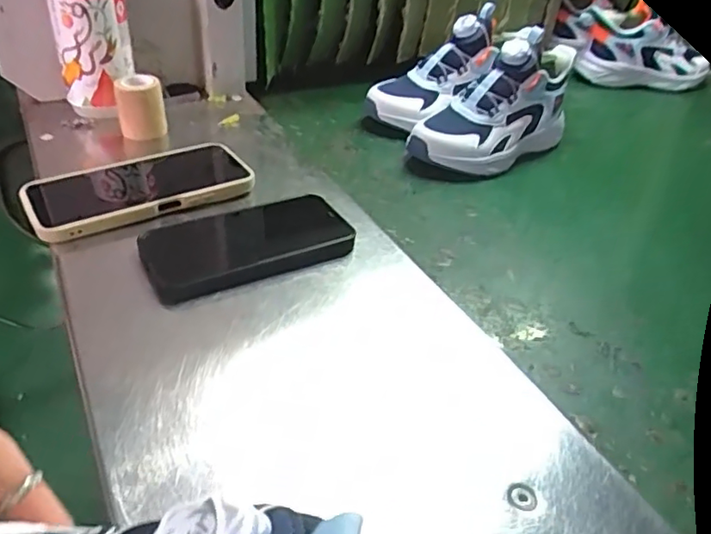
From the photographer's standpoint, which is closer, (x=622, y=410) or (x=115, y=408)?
(x=115, y=408)

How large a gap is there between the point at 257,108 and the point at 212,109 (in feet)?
0.16

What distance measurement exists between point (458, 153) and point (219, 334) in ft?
1.17

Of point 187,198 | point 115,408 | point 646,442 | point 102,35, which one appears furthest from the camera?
point 102,35

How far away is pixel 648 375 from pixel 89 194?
0.57 m

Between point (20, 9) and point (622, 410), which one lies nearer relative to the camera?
point (622, 410)

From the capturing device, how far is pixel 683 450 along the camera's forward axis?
0.35 metres

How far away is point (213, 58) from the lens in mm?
644

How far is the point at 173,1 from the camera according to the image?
0.61m

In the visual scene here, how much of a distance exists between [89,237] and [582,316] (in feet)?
1.23

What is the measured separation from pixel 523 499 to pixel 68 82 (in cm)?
54.1

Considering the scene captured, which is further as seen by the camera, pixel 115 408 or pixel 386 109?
pixel 386 109

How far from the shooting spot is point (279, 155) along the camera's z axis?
22.03 inches

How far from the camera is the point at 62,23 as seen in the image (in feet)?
1.76

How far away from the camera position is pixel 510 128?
0.65 metres

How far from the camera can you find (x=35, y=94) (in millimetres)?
595

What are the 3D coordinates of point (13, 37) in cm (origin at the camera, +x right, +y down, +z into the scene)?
(-32.6, -21.9, 56.1)

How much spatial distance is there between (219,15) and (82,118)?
0.588ft

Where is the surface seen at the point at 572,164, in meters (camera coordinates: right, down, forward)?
(0.253, -0.120, 0.684)

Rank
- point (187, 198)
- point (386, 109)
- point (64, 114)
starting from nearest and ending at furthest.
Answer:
point (187, 198) < point (64, 114) < point (386, 109)

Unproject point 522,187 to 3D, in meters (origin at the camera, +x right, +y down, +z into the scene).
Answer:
(0.179, -0.085, 0.629)

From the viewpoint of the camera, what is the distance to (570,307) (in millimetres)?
457

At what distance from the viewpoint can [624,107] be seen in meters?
0.94
